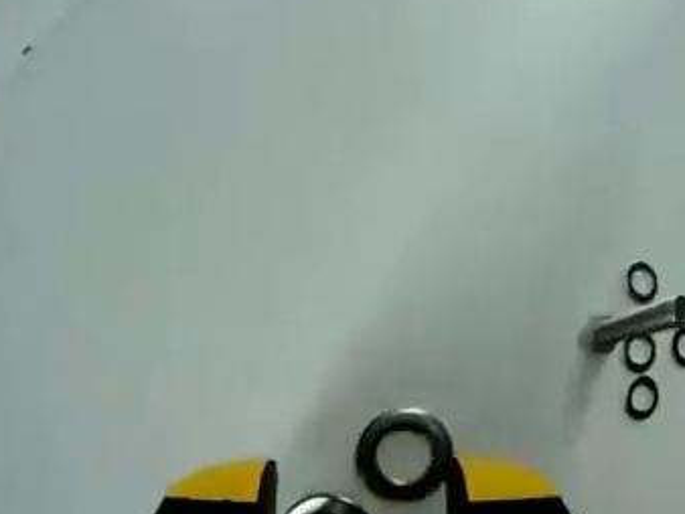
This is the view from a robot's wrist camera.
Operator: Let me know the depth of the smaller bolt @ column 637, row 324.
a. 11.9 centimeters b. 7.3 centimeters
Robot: a
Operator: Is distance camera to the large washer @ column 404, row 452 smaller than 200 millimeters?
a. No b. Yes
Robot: b
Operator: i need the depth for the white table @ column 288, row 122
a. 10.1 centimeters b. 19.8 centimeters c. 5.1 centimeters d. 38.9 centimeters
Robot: b
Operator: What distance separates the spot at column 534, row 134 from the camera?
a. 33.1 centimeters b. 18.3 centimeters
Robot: b
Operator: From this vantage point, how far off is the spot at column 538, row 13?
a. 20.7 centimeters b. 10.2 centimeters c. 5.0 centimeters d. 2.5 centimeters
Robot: a
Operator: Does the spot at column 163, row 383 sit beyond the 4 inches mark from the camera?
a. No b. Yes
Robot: b
